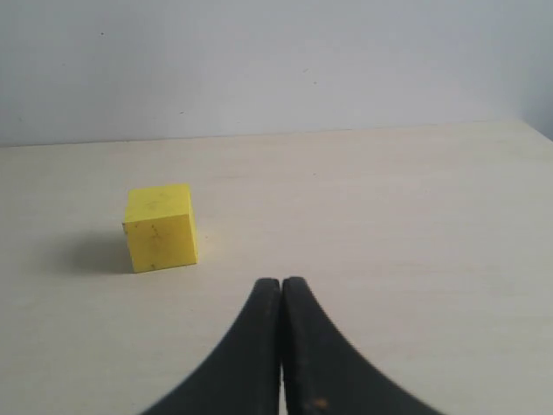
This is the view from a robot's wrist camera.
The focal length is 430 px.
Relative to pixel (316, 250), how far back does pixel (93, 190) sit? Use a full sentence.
With pixel (316, 250) set to zero depth, pixel (93, 190) sits at 11.3 cm.
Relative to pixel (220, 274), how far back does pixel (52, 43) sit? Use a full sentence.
With pixel (220, 274) set to zero depth, pixel (52, 43) sits at 19.0 cm.
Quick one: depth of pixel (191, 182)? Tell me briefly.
The picture puts pixel (191, 182) at a depth of 54.3 cm.
